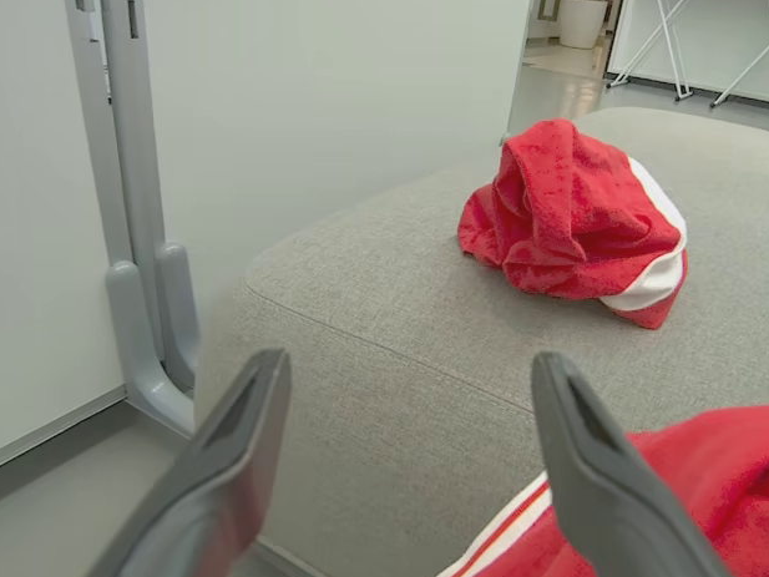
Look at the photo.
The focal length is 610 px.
The width of the garment at (572, 221) is one hundred forty-one millimetres.
